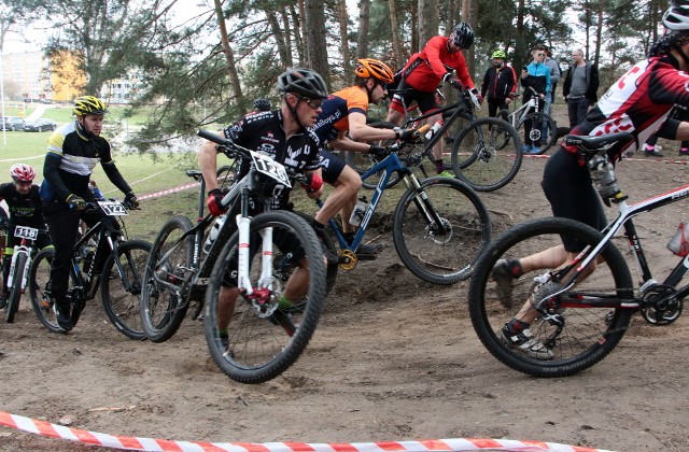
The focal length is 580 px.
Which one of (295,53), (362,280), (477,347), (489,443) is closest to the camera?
(489,443)

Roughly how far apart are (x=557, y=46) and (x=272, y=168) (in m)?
24.2

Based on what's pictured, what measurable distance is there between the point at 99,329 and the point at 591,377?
5.78m

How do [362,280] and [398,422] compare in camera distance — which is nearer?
[398,422]

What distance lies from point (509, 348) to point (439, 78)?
5.10 m

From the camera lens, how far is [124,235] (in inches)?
253

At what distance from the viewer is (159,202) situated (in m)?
13.7

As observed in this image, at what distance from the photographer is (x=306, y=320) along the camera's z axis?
3420mm

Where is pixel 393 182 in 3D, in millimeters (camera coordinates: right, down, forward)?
(555, -494, 6602)

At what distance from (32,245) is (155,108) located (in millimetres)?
7652

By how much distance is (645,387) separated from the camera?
342 centimetres

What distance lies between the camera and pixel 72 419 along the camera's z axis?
134 inches

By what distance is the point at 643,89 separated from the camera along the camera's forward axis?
3619 millimetres

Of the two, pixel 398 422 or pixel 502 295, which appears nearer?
pixel 398 422

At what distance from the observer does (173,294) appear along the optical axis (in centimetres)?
503

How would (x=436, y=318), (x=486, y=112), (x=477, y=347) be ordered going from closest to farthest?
1. (x=477, y=347)
2. (x=436, y=318)
3. (x=486, y=112)

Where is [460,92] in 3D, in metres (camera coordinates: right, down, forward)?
(1.59, -1.85, 8.02)

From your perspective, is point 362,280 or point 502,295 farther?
point 362,280

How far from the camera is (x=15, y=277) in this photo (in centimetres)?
745

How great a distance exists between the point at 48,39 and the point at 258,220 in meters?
15.5

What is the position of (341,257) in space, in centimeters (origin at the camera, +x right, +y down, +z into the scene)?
(-3, 33, 609)

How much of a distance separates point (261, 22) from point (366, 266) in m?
10.7

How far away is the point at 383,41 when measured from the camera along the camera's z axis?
85.4ft
